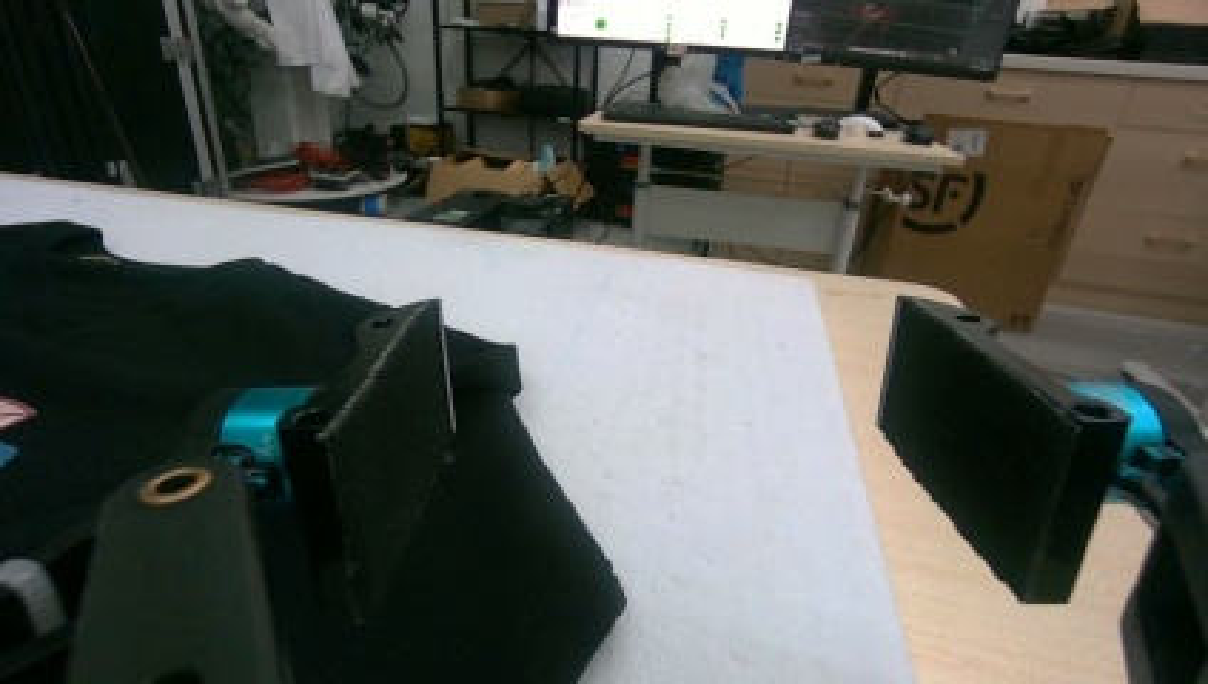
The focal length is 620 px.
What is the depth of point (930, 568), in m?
0.184
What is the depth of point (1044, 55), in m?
2.022
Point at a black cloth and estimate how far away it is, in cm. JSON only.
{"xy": [132, 334], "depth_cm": 26.7}
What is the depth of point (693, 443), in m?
0.231
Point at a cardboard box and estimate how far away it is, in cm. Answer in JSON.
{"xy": [978, 237], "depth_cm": 198.2}
